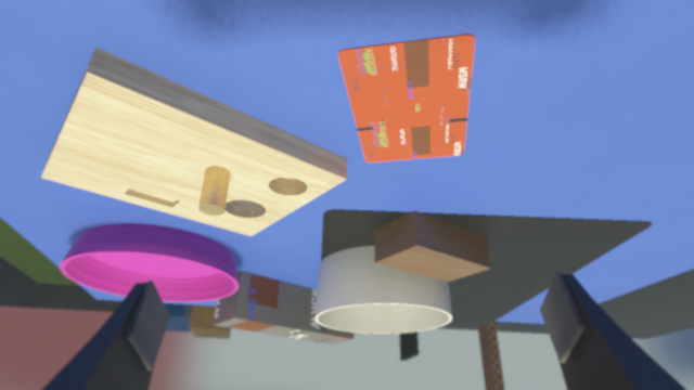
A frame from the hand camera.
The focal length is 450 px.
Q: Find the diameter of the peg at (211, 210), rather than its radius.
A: Roughly 1.3 centimeters.
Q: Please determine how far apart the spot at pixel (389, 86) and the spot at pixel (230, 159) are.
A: Roughly 8.9 centimeters.
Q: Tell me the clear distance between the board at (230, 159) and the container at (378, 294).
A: Roughly 8.7 centimeters.
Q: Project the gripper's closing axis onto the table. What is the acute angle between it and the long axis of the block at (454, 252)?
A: Roughly 38 deg.
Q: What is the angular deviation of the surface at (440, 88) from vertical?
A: Roughly 90 deg.
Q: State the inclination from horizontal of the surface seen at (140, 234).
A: Roughly 72 deg.
